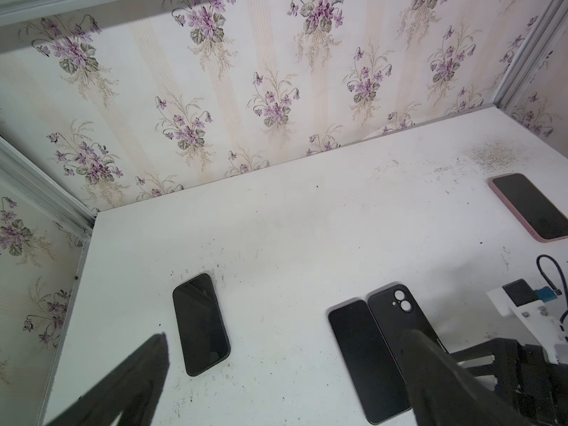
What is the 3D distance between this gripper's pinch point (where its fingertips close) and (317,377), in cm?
33.3

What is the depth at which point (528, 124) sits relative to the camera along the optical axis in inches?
26.25

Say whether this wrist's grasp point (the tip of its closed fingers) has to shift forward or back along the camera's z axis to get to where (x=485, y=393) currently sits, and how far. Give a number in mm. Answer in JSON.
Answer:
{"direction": "back", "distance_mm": 32}

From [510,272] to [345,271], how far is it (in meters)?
0.284

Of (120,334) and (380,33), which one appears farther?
(380,33)

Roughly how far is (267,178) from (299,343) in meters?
0.364

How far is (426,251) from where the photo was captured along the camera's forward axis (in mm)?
456

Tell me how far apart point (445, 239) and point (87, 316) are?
703 millimetres

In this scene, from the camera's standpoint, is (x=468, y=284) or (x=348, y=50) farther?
(x=348, y=50)

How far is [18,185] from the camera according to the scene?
0.486 metres

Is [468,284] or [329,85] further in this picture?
[329,85]

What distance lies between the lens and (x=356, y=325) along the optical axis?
15.48 inches

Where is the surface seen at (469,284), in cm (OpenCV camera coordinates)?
(32.4, 11.6, 41.5)

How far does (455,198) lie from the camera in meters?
0.514

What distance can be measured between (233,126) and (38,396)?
608mm

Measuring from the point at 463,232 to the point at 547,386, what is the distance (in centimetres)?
28.4

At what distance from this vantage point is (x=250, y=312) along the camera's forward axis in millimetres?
433

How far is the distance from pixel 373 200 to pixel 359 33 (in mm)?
336

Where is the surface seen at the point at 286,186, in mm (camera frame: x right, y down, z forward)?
(6, -63, 589)

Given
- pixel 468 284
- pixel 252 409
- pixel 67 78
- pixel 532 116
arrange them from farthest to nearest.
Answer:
1. pixel 532 116
2. pixel 67 78
3. pixel 468 284
4. pixel 252 409

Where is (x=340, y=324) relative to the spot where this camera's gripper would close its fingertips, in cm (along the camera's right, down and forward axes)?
(9.3, 12.2, 30.3)

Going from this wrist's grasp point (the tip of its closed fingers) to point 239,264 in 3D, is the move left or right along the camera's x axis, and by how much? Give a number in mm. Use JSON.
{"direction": "left", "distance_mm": 91}

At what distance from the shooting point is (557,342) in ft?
0.865

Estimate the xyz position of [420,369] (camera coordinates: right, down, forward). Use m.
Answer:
(0.047, 0.050, 0.082)

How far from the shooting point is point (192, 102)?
520 mm

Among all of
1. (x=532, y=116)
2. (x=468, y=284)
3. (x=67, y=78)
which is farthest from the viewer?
(x=532, y=116)

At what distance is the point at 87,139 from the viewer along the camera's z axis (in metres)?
0.520
